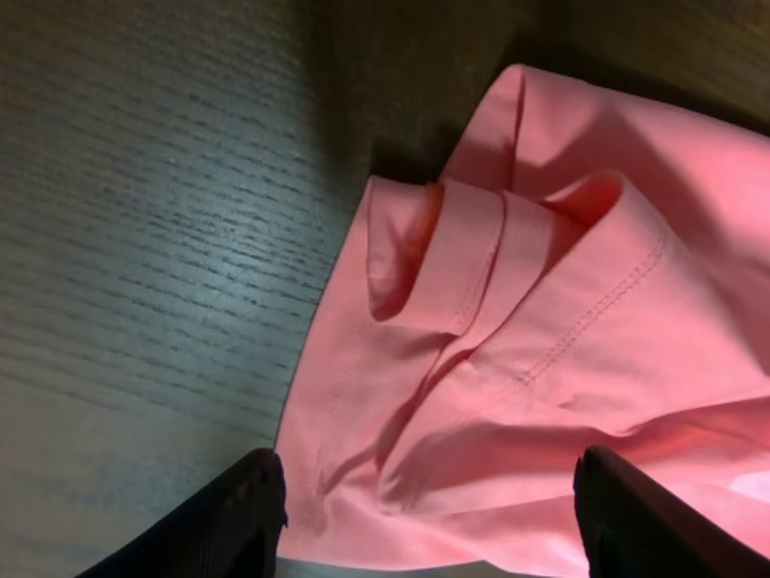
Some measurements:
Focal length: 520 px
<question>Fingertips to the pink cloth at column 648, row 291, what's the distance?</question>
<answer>about 8.6 cm</answer>
